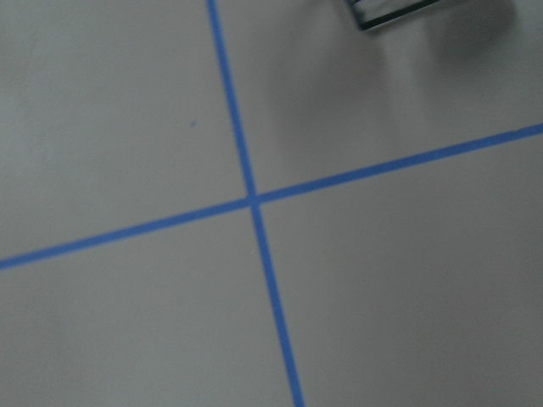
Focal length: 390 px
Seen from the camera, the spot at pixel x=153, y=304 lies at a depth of thirty-nine centimetres.
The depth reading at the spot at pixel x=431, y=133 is thirty-nine centimetres.
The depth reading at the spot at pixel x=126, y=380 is thirty-nine centimetres.
